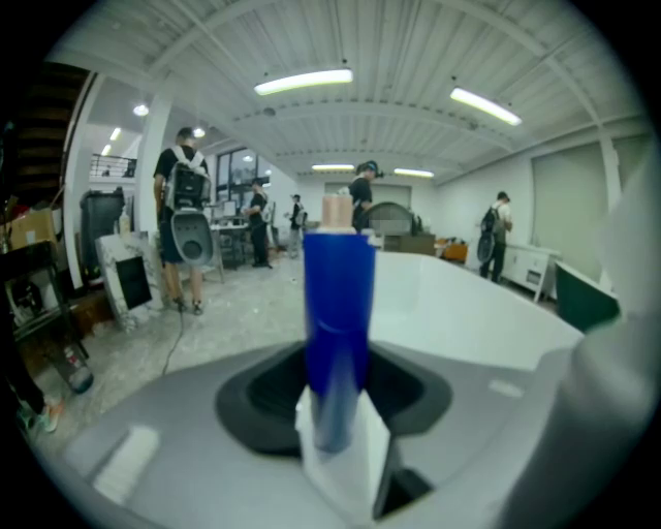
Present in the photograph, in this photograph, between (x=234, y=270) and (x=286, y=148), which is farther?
(x=286, y=148)

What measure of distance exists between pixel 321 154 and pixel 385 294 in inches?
167.32

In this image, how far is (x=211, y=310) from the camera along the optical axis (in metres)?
1.218

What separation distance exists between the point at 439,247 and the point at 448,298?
13.415 ft

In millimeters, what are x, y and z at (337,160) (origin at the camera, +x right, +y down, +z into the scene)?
(161, -2839, 3798)

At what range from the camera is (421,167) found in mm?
3724

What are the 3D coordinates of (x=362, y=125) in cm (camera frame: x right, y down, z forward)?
(60.8, -275.6, 245.4)

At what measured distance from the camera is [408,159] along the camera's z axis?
350.5 cm

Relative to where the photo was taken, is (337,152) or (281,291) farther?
(337,152)

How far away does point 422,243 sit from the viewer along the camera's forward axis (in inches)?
66.56

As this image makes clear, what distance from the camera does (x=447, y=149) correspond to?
2.746 meters

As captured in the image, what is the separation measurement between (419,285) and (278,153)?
4.608m

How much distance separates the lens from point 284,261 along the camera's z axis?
122.35 inches

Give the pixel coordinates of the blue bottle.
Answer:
(338, 310)

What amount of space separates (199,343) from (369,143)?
4505mm

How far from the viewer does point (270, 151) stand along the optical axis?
330.8 centimetres

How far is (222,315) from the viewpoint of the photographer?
116.8cm
